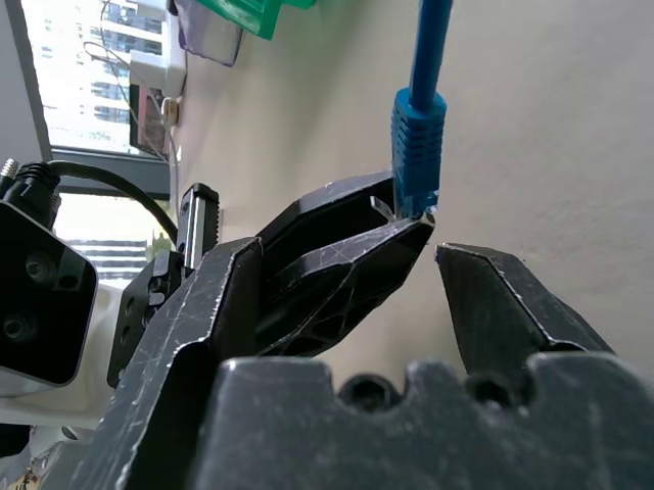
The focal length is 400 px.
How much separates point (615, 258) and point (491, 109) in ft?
0.165

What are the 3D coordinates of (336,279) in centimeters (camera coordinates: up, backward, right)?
(-0.8, -8.9, 0.3)

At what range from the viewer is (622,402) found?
48 millimetres

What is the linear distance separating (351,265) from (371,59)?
0.108 meters

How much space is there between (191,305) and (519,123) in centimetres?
8.6

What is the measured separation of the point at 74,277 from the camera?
0.132 metres

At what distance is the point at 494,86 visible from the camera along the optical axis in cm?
10.5

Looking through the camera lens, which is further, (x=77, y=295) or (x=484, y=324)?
(x=77, y=295)

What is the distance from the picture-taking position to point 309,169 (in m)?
0.212

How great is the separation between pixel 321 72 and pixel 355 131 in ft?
0.173

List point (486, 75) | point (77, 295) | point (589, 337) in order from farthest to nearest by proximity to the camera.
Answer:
point (77, 295), point (486, 75), point (589, 337)

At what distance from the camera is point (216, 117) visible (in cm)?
46.0

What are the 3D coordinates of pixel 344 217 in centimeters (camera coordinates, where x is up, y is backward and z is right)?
(0.7, -10.4, 0.6)

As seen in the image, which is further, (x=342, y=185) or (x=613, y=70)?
(x=342, y=185)

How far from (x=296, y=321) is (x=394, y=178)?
1.61 inches

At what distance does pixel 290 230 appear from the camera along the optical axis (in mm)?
104

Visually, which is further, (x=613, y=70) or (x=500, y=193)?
(x=500, y=193)

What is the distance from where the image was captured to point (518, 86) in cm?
9.8

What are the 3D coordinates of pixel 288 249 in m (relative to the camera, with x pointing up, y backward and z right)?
(-0.001, -0.107, -0.009)

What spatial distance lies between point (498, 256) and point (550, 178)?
0.022m

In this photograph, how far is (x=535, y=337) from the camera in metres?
0.067

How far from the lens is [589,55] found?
0.082 metres

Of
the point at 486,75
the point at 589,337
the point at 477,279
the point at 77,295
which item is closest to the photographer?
the point at 589,337
